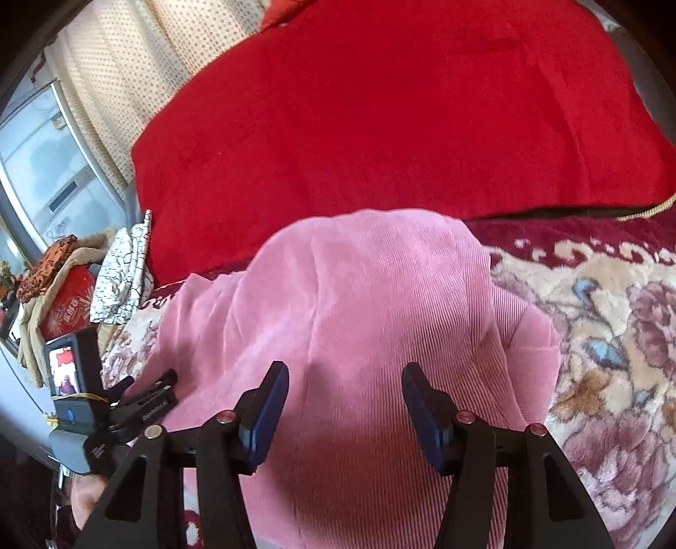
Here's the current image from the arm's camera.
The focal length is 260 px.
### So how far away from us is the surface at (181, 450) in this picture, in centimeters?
6.0 cm

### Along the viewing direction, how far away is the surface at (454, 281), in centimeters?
16.4 cm

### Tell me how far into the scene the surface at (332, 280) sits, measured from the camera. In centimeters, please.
18.7 cm

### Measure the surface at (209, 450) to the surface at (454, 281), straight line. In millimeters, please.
165 mm

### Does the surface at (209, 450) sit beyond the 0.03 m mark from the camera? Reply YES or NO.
YES

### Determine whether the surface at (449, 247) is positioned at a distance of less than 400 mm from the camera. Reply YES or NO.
YES

